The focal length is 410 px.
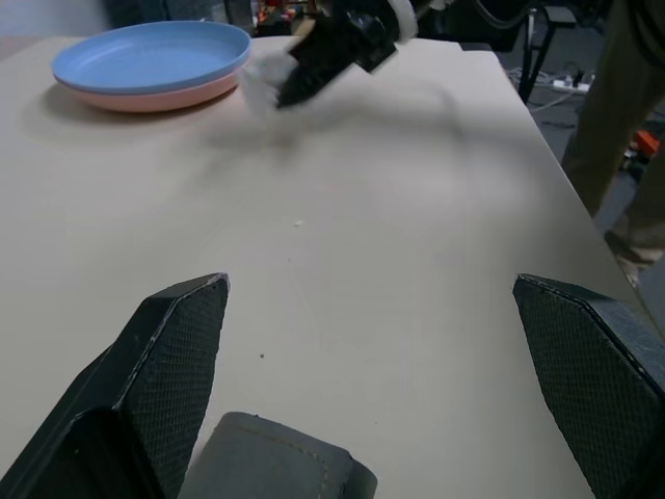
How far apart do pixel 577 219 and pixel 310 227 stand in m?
0.173

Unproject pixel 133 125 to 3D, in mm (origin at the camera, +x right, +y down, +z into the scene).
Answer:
(-184, -117, 375)

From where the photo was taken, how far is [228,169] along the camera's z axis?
1.030 feet

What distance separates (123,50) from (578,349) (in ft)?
1.807

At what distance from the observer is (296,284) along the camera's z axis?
0.737 feet

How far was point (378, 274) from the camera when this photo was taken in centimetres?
22.9

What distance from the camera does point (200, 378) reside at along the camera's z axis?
0.270 feet

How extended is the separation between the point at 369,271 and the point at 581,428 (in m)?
0.159

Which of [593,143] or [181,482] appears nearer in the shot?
[181,482]

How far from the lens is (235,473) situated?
12.8 centimetres

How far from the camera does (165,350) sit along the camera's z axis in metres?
0.068

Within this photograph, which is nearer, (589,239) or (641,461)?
(641,461)

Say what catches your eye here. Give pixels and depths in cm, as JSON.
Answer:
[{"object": "case", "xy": [271, 460], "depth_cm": 12.9}]

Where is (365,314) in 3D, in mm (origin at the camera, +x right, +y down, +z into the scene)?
(16, 32, 208)

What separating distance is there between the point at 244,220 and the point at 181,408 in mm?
203

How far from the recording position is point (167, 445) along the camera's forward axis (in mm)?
67

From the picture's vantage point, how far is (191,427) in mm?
77

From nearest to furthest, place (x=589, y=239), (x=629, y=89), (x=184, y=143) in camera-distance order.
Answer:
(x=589, y=239) < (x=184, y=143) < (x=629, y=89)
